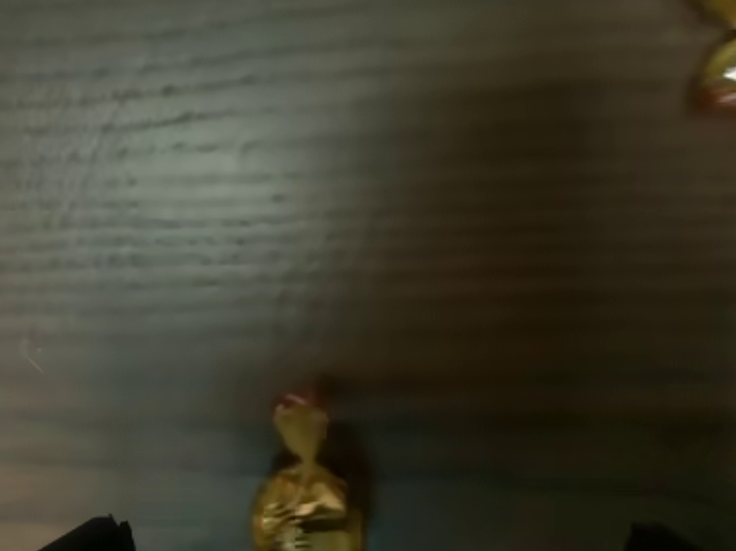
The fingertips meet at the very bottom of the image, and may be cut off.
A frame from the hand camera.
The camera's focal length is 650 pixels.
Prompt: Distance of the gold candy from the gripper fingertips?
Response: Approximately 2.2 centimeters

